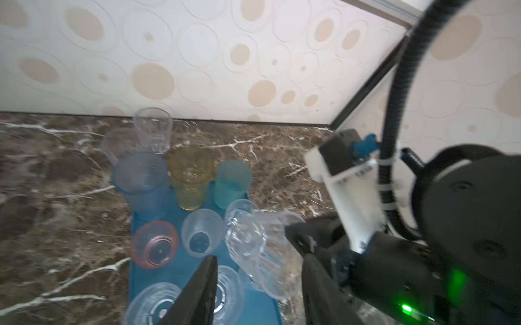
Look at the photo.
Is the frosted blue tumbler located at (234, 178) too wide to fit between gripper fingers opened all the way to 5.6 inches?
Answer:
no
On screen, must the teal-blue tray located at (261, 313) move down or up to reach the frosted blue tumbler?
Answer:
up
